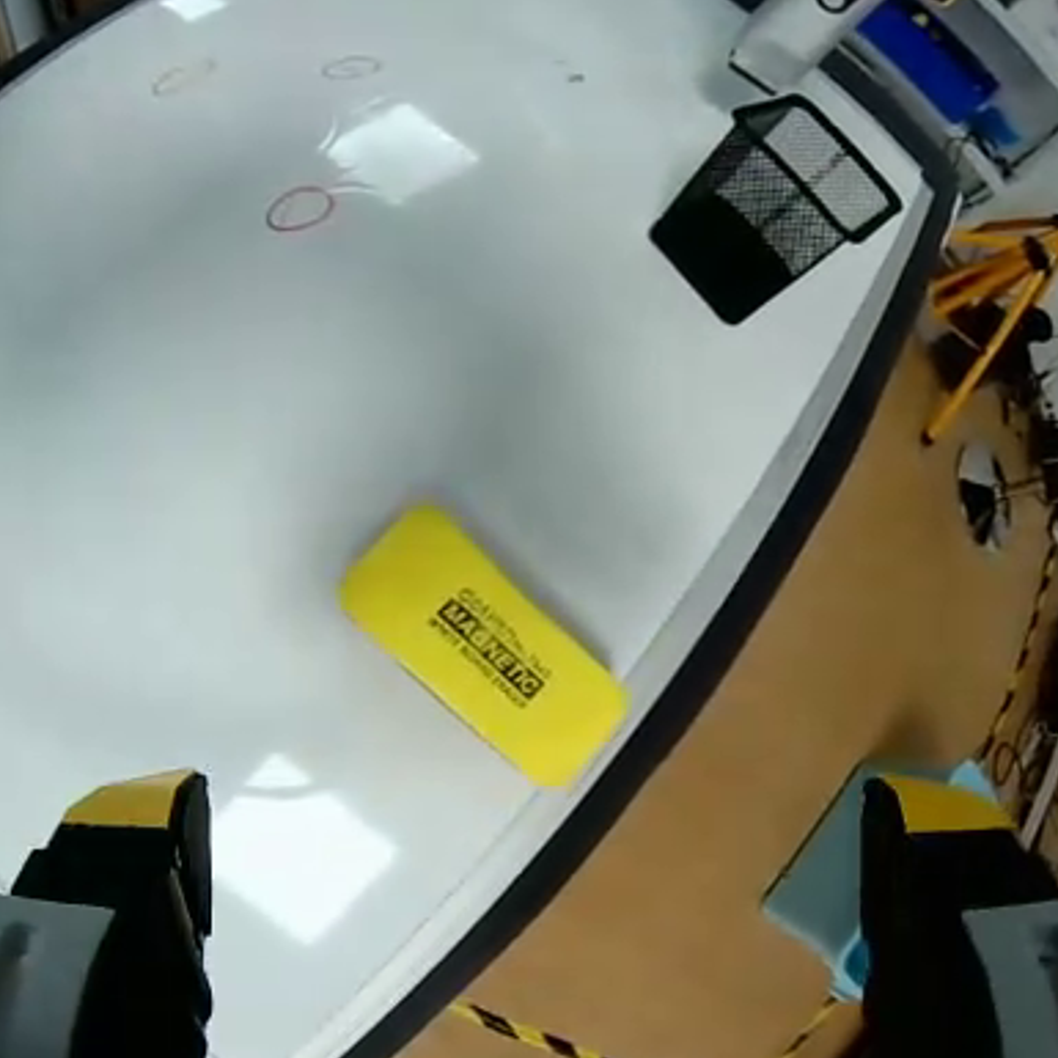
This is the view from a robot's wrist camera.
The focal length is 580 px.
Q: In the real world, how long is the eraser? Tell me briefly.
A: Roughly 11.0 cm at its longest.
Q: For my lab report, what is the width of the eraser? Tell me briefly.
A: I'd say 4.7 cm.
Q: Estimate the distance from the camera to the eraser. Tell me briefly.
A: Maybe 19.8 cm.
